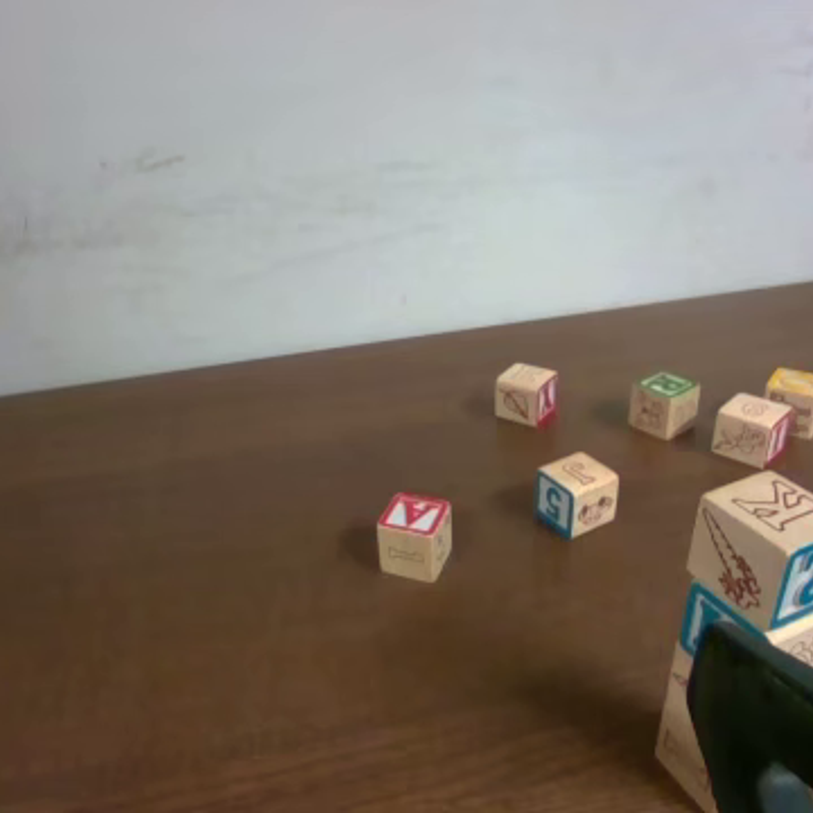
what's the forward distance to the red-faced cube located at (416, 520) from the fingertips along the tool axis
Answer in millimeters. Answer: 235 mm.
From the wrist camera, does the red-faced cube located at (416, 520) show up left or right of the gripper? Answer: It's right for the red-faced cube located at (416, 520).
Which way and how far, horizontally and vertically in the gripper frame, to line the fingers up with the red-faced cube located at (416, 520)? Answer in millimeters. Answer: It's 41 mm right and 139 mm down.
